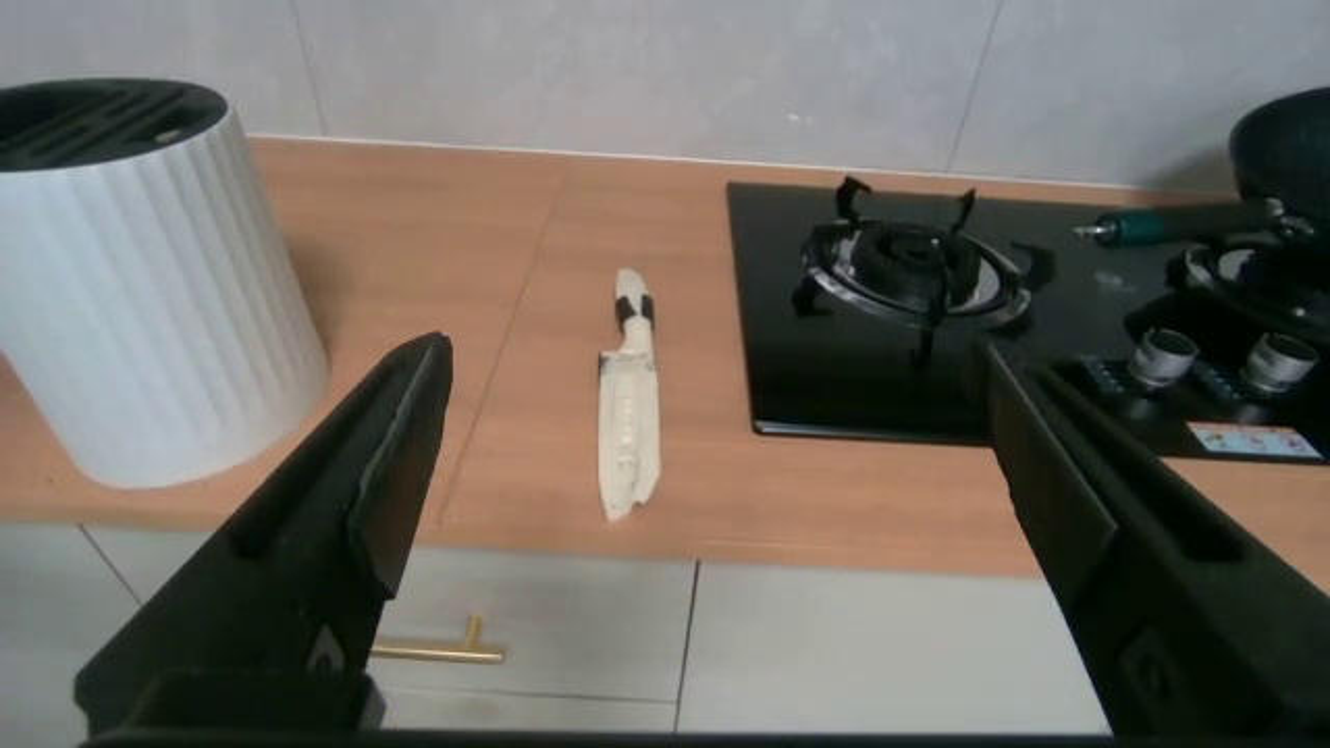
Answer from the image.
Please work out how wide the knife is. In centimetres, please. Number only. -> 3.8
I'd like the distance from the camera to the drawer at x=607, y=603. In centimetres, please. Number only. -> 49.5
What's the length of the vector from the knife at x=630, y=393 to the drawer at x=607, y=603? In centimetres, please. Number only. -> 16.2
